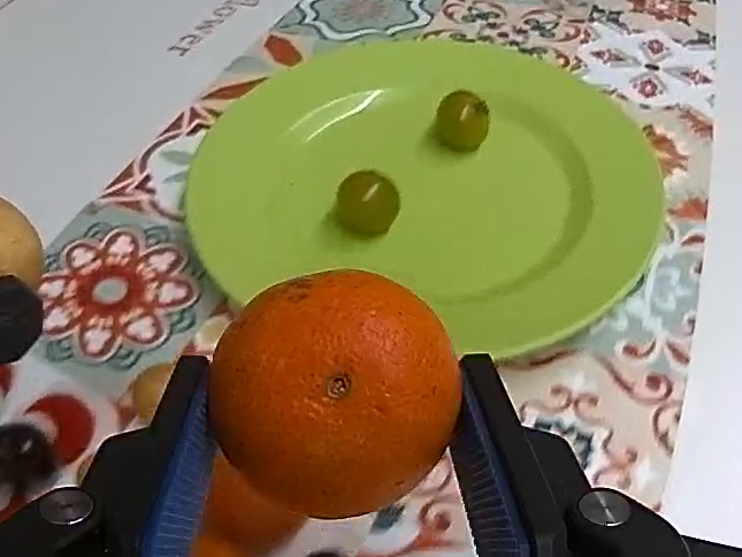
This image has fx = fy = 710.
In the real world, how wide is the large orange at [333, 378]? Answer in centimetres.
About 3.8 centimetres.
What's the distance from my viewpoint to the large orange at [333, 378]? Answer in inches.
The depth is 3.9 inches.
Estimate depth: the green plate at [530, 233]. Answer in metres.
About 0.302 metres from the camera.
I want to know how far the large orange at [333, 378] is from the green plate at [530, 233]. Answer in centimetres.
22.0 centimetres or so.
